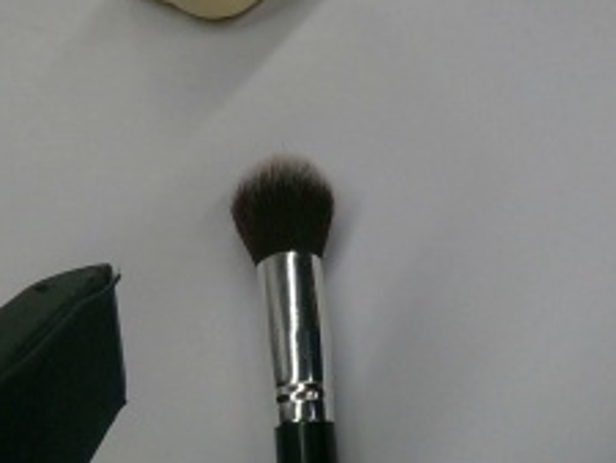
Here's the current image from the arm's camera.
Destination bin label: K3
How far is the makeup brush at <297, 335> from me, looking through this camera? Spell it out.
One hundred seventy-one millimetres

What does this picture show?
It shows a makeup brush lying on a plain pale surface, with parts of two other objects at the edges.

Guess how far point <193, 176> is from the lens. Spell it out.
Two hundred twenty-five millimetres

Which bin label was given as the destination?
K3

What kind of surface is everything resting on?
A plain, pale grey-white surface

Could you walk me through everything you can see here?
A makeup brush with dark, fluffy bristles, a shiny silver collar and a black handle lies near the middle of a plain pale surface. A dark, angular shape pokes in from the left edge, and part of a cream-coloured, rounded object shows at the top.

